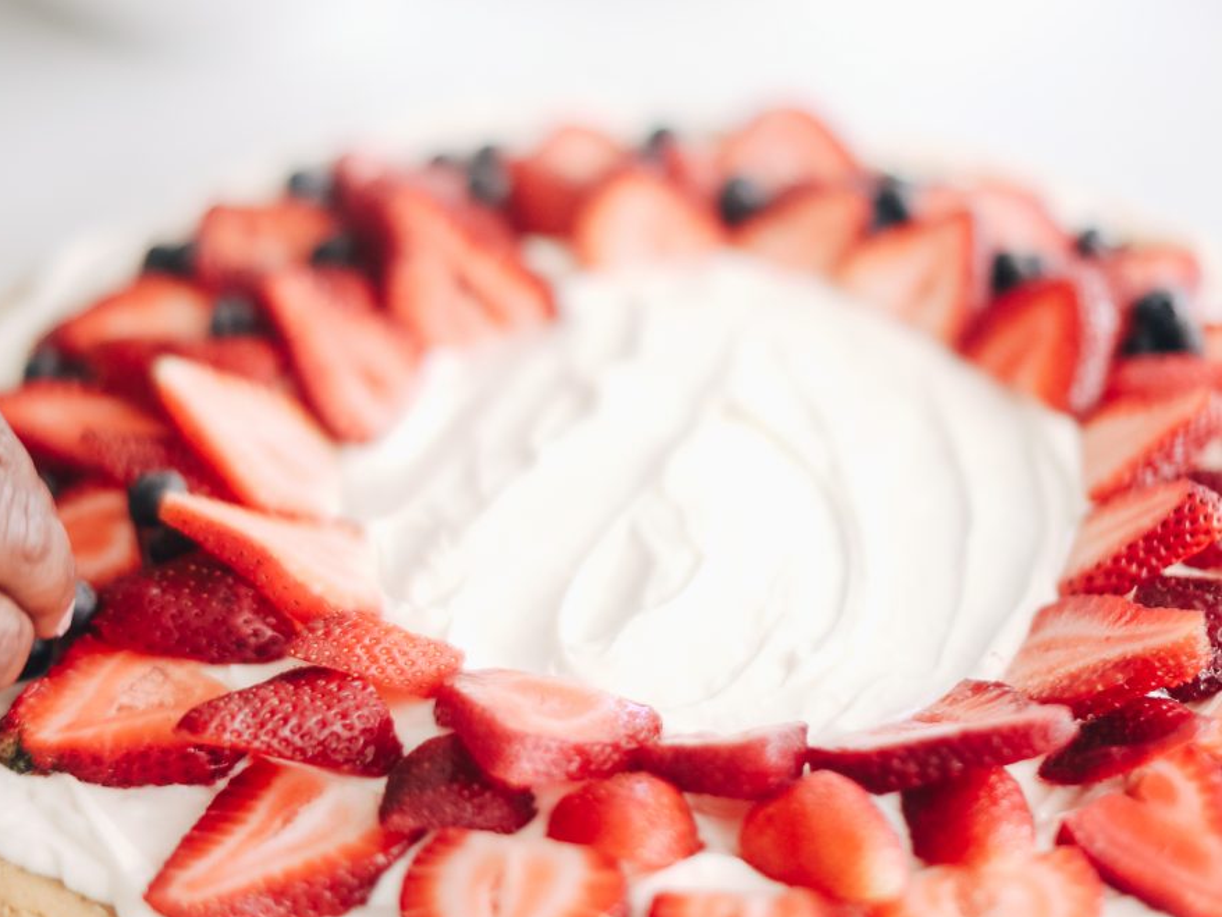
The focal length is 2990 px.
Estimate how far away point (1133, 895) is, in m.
0.579
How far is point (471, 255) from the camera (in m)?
0.751
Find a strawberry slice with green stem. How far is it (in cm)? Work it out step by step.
Location: (949, 738)
Edges: (813, 766), (1066, 711)
Size in the image = √((1066 − 813)² + (766 − 711)²) = 259 px
Actual size ≈ 5.1 cm
Distance from the camera = focal length × actual size / size in the image = 2990 × 5.1 / 259 = 58.9 cm
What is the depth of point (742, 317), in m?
0.752
